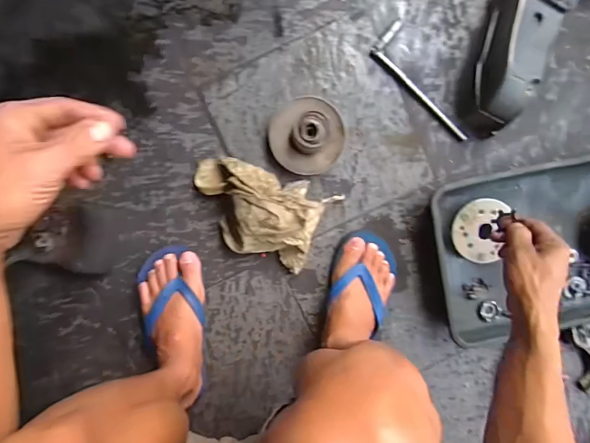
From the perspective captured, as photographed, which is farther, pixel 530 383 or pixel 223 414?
pixel 223 414

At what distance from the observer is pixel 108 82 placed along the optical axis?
62.0 cm

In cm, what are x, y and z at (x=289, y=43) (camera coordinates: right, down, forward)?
(-0.8, -27.8, 62.8)

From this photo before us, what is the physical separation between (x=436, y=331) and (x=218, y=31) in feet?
2.004

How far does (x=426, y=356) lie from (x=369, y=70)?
488 mm

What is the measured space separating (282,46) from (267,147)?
160mm

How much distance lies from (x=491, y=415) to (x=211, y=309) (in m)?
0.435

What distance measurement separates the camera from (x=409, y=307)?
0.662 meters

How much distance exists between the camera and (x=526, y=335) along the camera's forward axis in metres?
0.428

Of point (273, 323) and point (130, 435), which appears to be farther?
point (273, 323)

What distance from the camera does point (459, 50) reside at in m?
0.641

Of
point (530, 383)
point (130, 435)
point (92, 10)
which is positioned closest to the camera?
point (130, 435)

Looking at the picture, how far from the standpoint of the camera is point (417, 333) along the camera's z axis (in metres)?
0.662

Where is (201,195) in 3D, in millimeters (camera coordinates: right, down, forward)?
(-154, -41, 641)

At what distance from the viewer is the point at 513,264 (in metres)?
0.449

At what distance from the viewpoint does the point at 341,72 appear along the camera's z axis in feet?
2.077

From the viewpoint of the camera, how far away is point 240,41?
0.627m

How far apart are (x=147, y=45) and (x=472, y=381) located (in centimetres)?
77.8

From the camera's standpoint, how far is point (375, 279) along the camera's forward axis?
627 mm

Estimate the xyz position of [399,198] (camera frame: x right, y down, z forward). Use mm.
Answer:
(176, -37, 657)

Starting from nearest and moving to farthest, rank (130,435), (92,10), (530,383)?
1. (130,435)
2. (530,383)
3. (92,10)

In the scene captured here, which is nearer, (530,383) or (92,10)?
(530,383)

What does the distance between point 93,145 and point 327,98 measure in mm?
425
